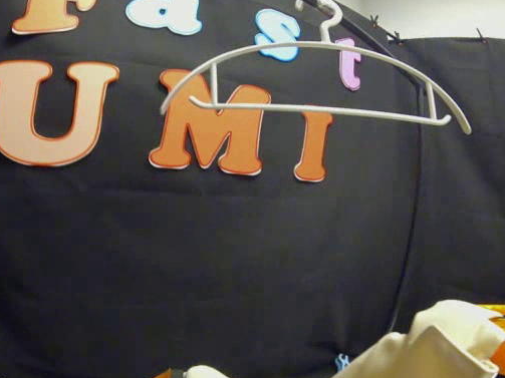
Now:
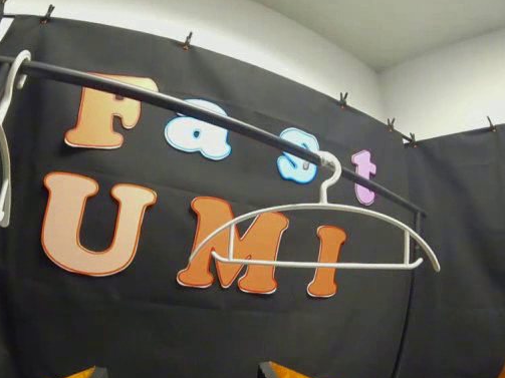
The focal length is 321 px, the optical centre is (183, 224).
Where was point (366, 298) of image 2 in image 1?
[357, 186]
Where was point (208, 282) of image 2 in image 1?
[184, 162]
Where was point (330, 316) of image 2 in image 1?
[321, 203]
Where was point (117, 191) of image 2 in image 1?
[74, 70]
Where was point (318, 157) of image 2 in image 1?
[313, 1]
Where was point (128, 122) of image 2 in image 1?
[83, 5]
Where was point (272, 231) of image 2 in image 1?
[253, 109]
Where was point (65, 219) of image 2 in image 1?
[17, 108]
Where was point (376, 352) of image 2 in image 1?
[369, 250]
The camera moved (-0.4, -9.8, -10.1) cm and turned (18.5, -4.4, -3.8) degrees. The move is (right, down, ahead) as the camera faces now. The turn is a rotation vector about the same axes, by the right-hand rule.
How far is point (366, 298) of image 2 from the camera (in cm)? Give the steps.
In image 1: (357, 186)
Lens distortion: too large to triangulate
Estimated depth ≈ 112.5 cm
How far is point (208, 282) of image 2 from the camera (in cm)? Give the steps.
In image 1: (184, 162)
Lens distortion: too large to triangulate
Estimated depth ≈ 97.9 cm
